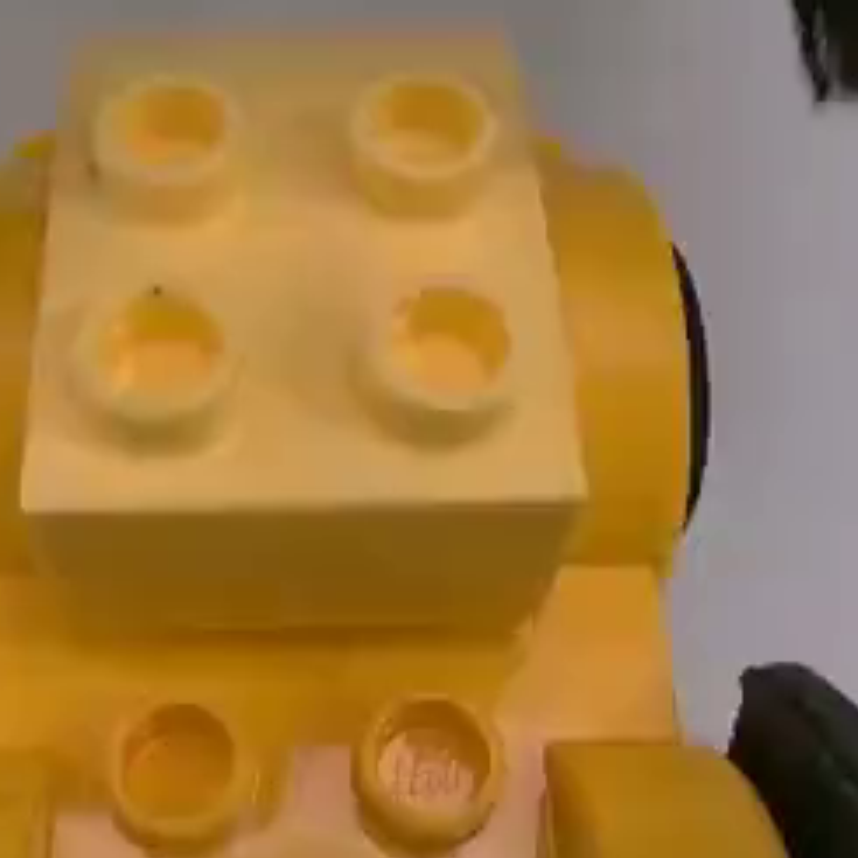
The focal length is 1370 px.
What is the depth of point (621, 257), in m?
0.098
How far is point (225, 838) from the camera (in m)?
0.082
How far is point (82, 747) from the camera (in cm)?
8.5
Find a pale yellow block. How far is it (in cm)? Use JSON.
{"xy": [299, 418], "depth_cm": 8.1}
